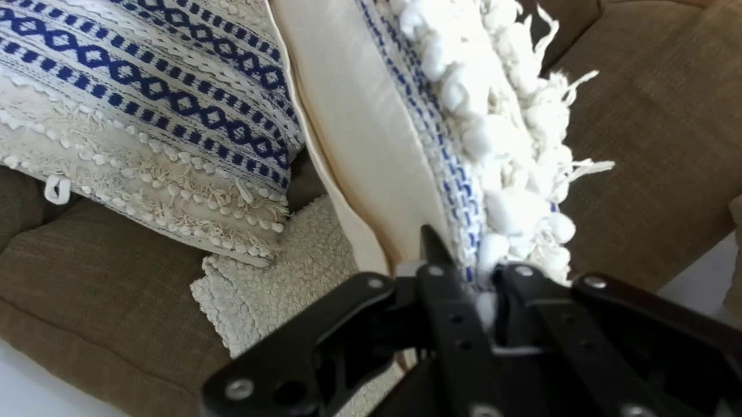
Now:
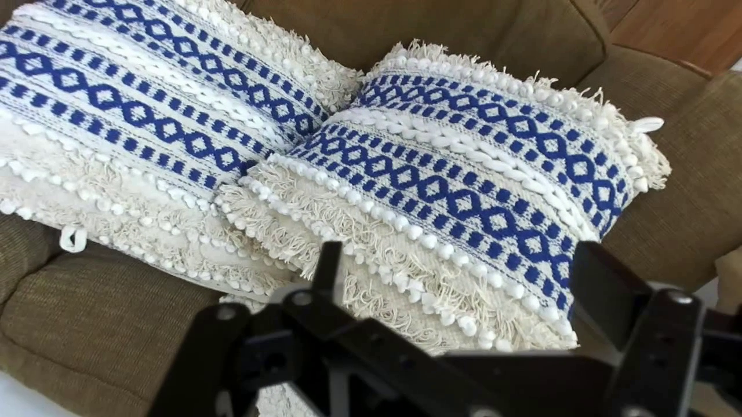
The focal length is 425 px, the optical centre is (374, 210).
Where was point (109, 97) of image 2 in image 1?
[97, 56]
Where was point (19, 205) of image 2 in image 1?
[6, 154]
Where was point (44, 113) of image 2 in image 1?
[33, 68]
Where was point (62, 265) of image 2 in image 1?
[54, 225]
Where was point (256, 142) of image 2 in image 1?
[243, 104]
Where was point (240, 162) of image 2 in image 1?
[226, 121]
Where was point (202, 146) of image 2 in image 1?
[187, 104]
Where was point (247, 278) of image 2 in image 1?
[228, 235]
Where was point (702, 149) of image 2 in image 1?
[703, 79]
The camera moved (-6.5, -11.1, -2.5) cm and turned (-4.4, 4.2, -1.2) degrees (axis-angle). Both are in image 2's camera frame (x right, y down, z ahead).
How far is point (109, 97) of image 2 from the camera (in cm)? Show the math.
In image 1: (97, 56)
Lens distortion: small
Corrected for the turn = (97, 56) rotated by (4.4, -4.2, 1.2) degrees = (44, 2)
Shift in y = 2 - 97 = -95 px
Pixels from centre = 2 - 210 = -208 px
Depth = (focal length · move down - pixels from centre · move ahead) / shift = (425 · (-11.1) - (-208) · (-2.5)) / (-95) = (-4717.5 - 520) / (-95) = -5237.5 / (-95) = 55.1 cm
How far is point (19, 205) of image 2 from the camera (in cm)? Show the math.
In image 1: (6, 154)
Lens distortion: small
Corrected for the turn = (6, 154) rotated by (4.4, -4.2, 1.2) degrees = (-57, 106)
Shift in y = 106 - 205 = -99 px
Pixels from centre = 106 - 210 = -104 px
Depth = (focal length · move down - pixels from centre · move ahead) / shift = (425 · (-11.1) - (-104) · (-2.5)) / (-99) = (-4717.5 - 260) / (-99) = -4977.5 / (-99) = 50.3 cm
